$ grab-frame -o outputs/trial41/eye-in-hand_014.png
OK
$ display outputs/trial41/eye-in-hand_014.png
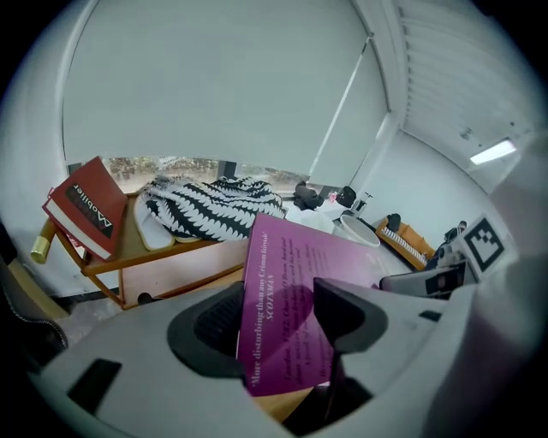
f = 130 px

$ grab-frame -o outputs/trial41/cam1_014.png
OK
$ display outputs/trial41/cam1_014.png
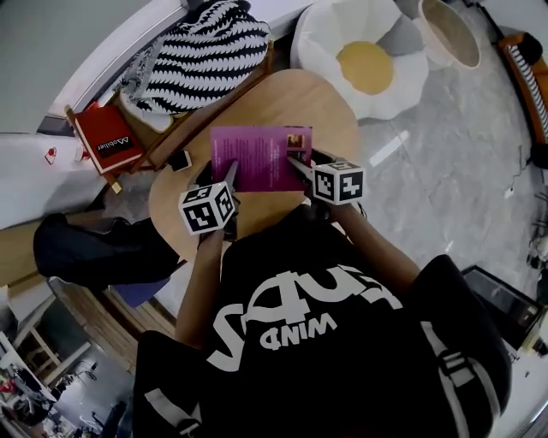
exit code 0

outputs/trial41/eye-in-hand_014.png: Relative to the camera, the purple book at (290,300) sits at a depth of four inches.
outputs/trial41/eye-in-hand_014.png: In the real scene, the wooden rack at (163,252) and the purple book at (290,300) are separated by twelve inches, point to point.
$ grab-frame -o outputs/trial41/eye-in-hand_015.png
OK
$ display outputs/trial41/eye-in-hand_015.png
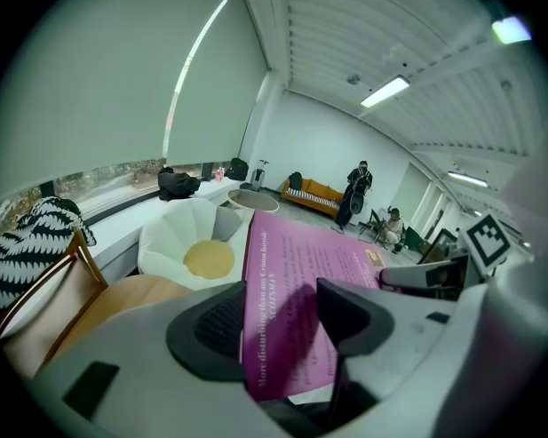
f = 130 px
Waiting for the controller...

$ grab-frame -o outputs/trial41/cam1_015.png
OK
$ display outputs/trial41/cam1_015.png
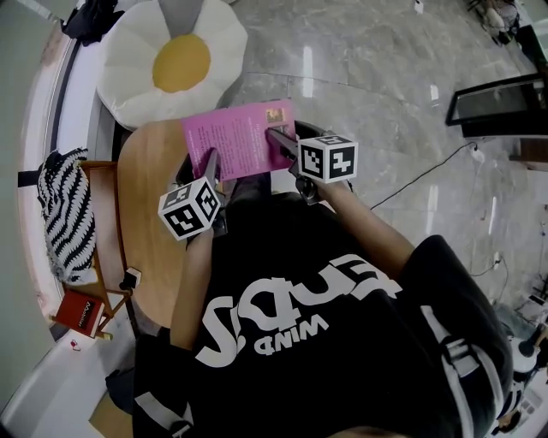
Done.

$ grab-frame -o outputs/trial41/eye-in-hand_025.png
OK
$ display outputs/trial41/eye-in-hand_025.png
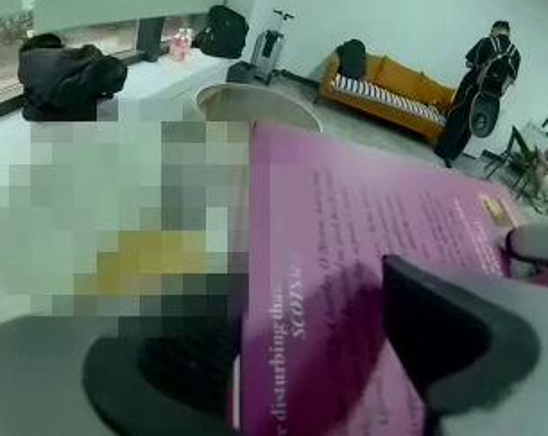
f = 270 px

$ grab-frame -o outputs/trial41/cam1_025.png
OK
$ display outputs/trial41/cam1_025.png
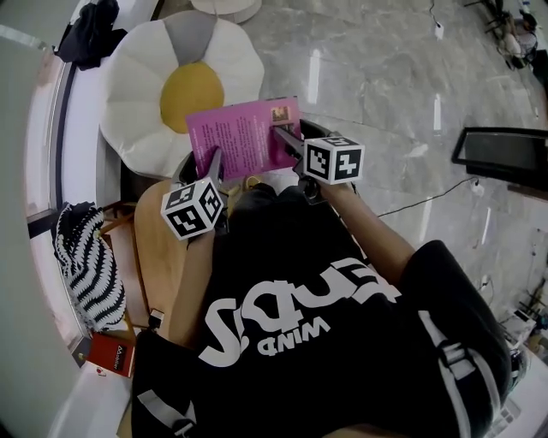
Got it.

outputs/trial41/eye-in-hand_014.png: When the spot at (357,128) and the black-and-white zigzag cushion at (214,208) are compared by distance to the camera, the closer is the black-and-white zigzag cushion at (214,208).
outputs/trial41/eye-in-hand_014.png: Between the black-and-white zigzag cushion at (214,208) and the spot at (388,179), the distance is one hundred fifty-two inches.
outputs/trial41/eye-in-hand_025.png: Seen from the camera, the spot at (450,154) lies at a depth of ninety-eight inches.
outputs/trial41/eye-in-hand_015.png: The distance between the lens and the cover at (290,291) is four inches.
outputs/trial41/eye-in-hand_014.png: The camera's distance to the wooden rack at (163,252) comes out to nine inches.
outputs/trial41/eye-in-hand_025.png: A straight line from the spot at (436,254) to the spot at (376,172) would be two inches long.
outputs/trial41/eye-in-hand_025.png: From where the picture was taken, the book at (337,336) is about four inches away.
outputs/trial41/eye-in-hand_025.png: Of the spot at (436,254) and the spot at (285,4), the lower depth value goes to the spot at (436,254).
